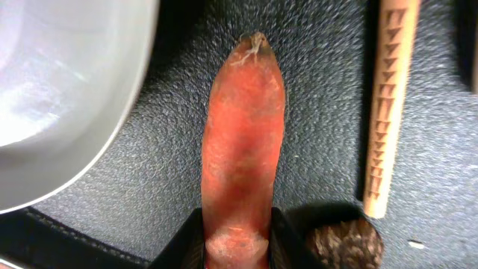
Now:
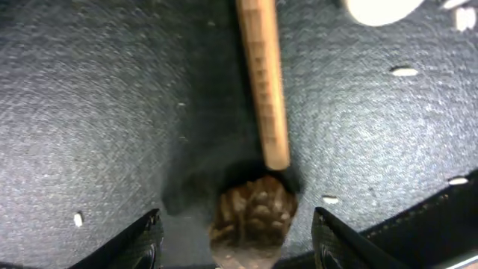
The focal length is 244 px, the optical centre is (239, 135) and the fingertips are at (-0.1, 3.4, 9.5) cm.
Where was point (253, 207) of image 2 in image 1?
[347, 247]
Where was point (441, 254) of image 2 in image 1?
out of view
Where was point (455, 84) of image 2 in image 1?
out of view
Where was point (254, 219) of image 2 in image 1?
[348, 258]
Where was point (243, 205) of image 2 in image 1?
[337, 243]
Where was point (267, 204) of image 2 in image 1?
[361, 246]
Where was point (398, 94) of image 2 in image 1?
out of view
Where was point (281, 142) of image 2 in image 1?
[383, 197]
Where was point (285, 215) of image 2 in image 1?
[376, 258]
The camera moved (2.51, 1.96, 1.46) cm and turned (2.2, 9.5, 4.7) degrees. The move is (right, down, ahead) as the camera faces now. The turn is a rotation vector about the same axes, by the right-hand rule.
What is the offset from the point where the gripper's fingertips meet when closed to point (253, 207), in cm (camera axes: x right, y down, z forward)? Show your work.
Same point in image 1: (347, 247)
Lens distortion: small
With the camera's turn undone = (347, 247) rotated by (-2.2, -9.5, -4.7) degrees = (312, 244)
Disparity in x = 312 - 253 = 59 px
Pixels from centre = 312 - 239 = 73 px
Depth = (focal length × move right - pixels from centre × move ahead) / disparity = (244 × 2.51 - 73 × 1.46) / 59 = (612.44 - 106.58) / 59 = 505.86 / 59 = 8.6 cm
Right of the camera = (x - centre x) × depth / focal length = (253 - 239) × 8.6 / 244 = 0.5 cm
Down from the camera = (y - centre y) × depth / focal length = (207 - 135) × 8.6 / 244 = 2.5 cm
Offset = (right, down, depth) - fingertips = (0.5, 2.5, 8.6) - (-0.1, 3.4, 9.5) = (0.6, -0.9, -0.9) cm
Would the fingertips close on that exact spot? maybe
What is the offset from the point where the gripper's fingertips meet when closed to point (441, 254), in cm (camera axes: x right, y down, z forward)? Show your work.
Same point in image 1: out of view, so can't triangulate
Estimated depth ≈ 10.6 cm
Right of the camera ≈ 8.9 cm
Down from the camera ≈ 5.3 cm
Offset = (right, down, depth) - fingertips = (8.9, 5.3, 10.6) - (-0.1, 3.4, 9.5) = (9.0, 1.9, 1.1) cm
Would the fingertips close on that exact spot? no
